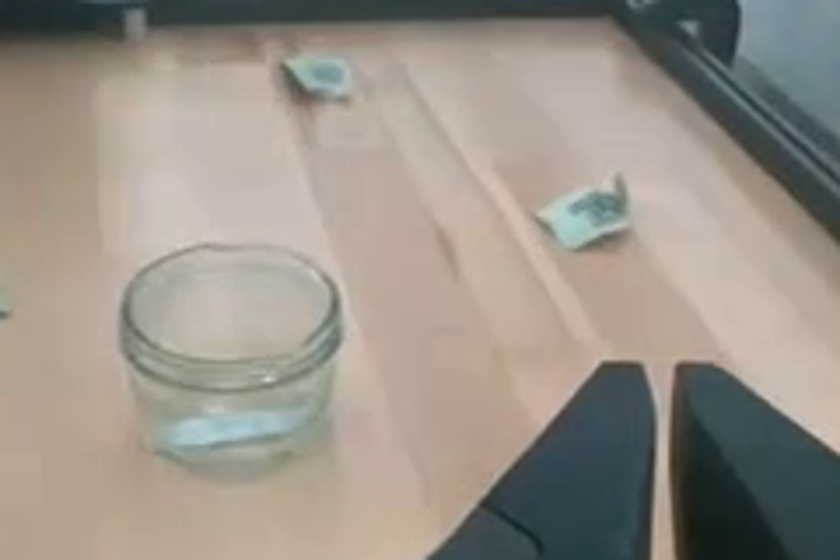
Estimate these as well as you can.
<question>Would the jar at pixel x=232, y=309 go between two walls 8cm apart? Answer in JSON.</question>
<answer>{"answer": true}</answer>
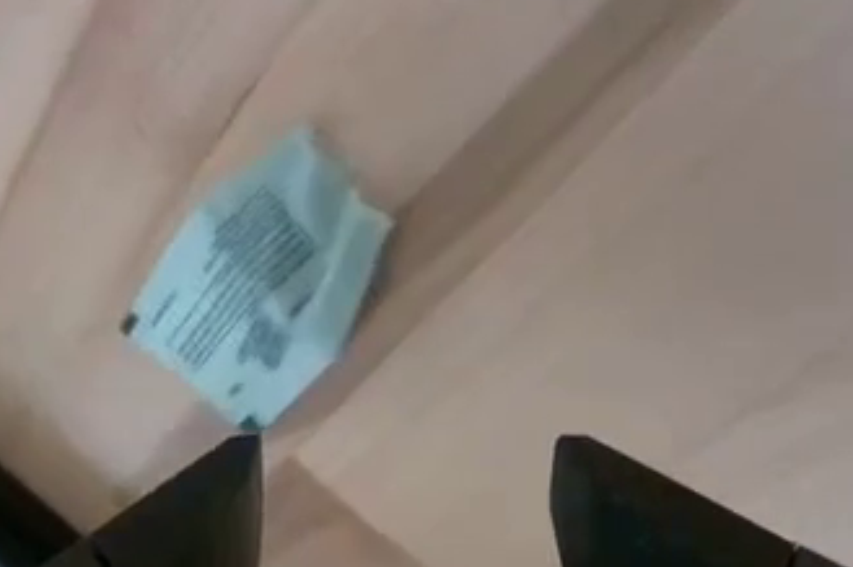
<question>Would the pale green packet at pixel x=250, y=301 go between two walls 2.5cm apart? Answer in JSON.</question>
<answer>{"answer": false}</answer>
